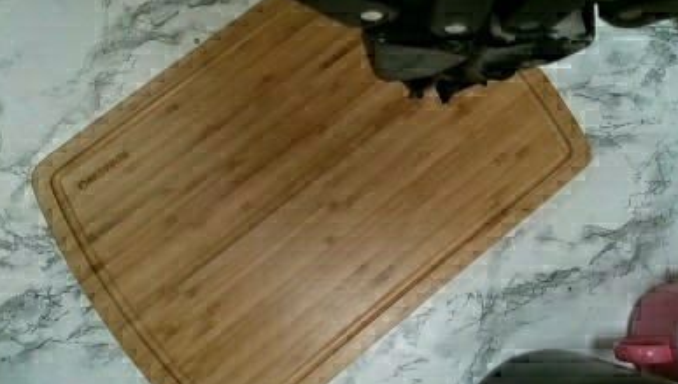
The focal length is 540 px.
[request] In this picture, how far from the camera is the surface at (395, 211)?
[reply] 18.0 inches
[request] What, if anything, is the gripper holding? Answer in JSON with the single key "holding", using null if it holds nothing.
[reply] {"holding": null}
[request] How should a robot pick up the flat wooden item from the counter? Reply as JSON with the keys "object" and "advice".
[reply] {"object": "cutting board", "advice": "Grip it firmly by an edge, lifting that edge first if needed, and keep it steady so it does not slip or swing."}
[request] How far into the scene is the cutting board at pixel (305, 213), counting from the camera?
[reply] 17.9 inches
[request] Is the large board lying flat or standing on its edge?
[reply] The board is lying flat.
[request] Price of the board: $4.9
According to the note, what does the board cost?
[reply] The board costs $4.9.
[request] Looking at this photo, what's the depth of the surface at (375, 367)?
[reply] 17.7 inches
